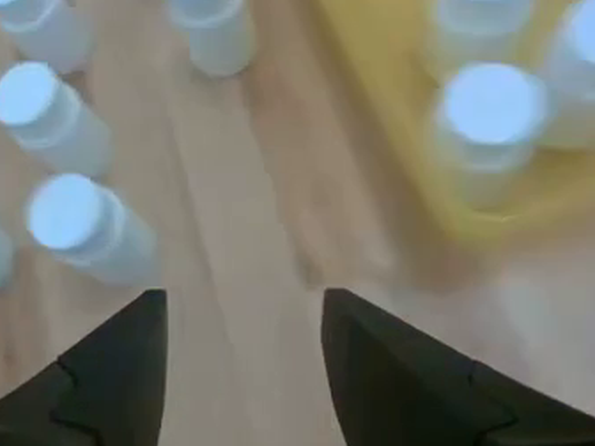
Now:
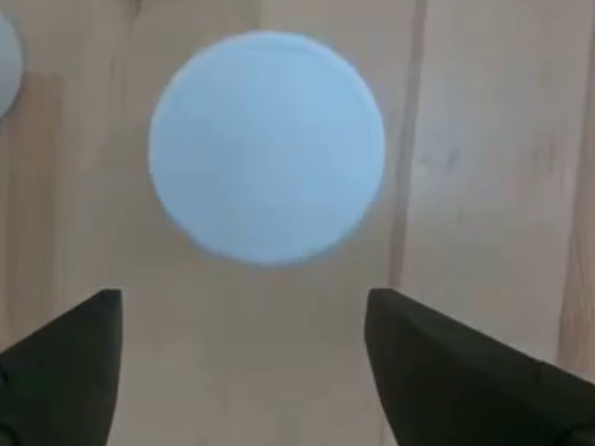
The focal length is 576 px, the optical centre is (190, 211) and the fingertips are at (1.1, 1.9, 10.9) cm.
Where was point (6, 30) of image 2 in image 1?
[4, 242]
